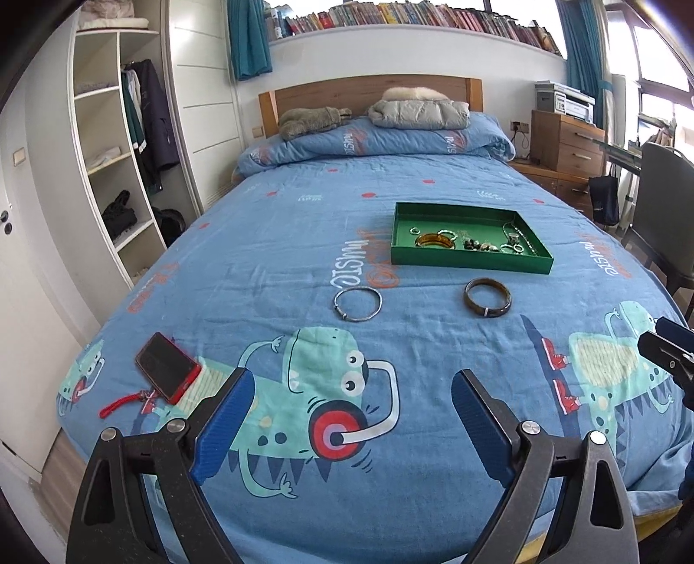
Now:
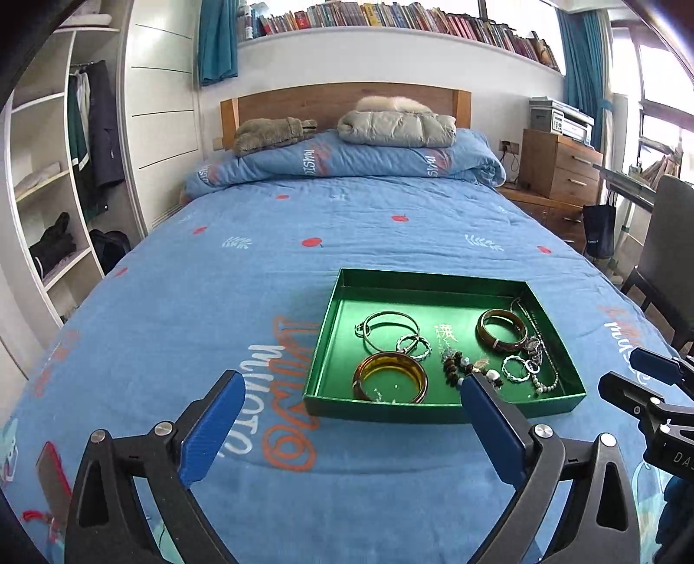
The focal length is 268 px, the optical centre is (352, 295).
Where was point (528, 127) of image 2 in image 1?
[535, 108]
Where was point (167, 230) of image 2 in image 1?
[235, 197]
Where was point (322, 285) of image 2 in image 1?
[383, 214]
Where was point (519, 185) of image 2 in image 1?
[531, 160]
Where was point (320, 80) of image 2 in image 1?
[348, 73]
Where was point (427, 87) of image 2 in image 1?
[443, 77]
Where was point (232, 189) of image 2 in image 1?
[283, 167]
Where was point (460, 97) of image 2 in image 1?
[472, 85]
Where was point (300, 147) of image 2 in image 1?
[340, 131]
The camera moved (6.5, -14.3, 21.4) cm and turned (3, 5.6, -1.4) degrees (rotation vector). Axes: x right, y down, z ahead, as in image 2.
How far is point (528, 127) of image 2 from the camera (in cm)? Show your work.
Same point in image 1: (535, 108)
Lens distortion: too large to triangulate
Estimated depth ≈ 129.6 cm
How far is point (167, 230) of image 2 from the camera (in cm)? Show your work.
Same point in image 1: (235, 197)
Lens distortion: too large to triangulate
Estimated depth ≈ 73.2 cm
